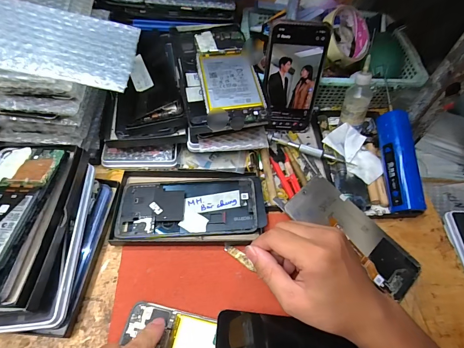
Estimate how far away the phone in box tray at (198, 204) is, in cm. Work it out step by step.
Edge pixels: (116, 208), (265, 208)
True size ≈ 18.1 cm
Size in pixels = 265 − 116 = 149 px
Focal length ≈ 290 px
Depth = focal length × true size ÷ size in pixels = 290 × 18.1 ÷ 149 = 35.2 cm
